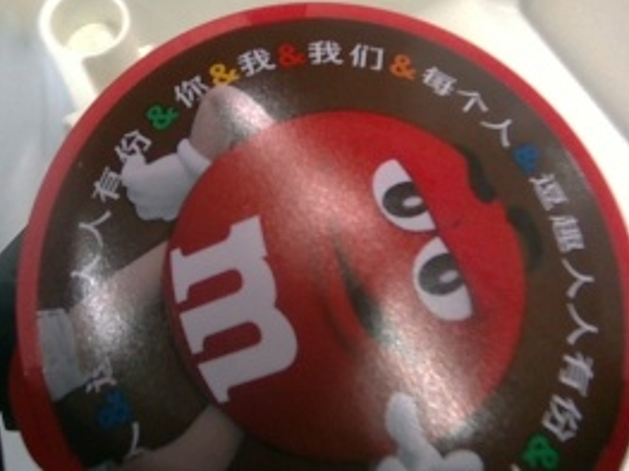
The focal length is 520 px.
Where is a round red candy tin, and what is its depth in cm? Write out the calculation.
Location: (331, 285)
Edge pixels: (26, 234), (626, 239)
Apparent size = √((626 - 26)² + (239 - 234)²) = 600 px
Actual size ≈ 5.7 cm
Distance = focal length · actual size / apparent size = 520 · 5.7 / 600 = 4.9 cm
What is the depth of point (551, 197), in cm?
4.9
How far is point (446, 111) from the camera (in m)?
0.051
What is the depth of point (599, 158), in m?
0.194
